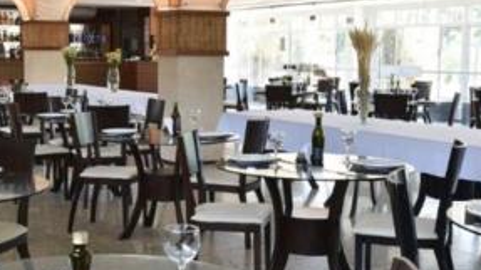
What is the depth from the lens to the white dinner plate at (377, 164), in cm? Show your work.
Opposite edges: (350, 164), (403, 166)
Actual size across the view ≈ 30.8 cm
Size in pixels = √((403 − 350)² + (166 − 164)²) = 53 px
Focal length ≈ 740 px
Depth = focal length × actual size / size in pixels = 740 × 30.8 / 53 = 430.0 cm
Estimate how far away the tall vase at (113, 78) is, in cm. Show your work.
Opposite edges: (113, 66), (113, 91)
Actual size across the view ≈ 36.9 cm
Size in pixels = 91 − 66 = 25 px
Depth = focal length × actual size / size in pixels = 740 × 36.9 / 25 = 1092.2 cm
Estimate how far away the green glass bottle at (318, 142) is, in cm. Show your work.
Opposite edges: (318, 110), (317, 167)
Actual size across the view ≈ 34.1 cm
Size in pixels = √((318 − 317)² + (167 − 110)²) = 57 px
Depth = focal length × actual size / size in pixels = 740 × 34.1 / 57 = 442.7 cm
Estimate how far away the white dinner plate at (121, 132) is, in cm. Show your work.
Opposite edges: (100, 132), (137, 131)
Actual size across the view ≈ 32.1 cm
Size in pixels = √((137 − 100)² + (132 − 131)²) = 37 px
Depth = focal length × actual size / size in pixels = 740 × 32.1 / 37 = 642.0 cm
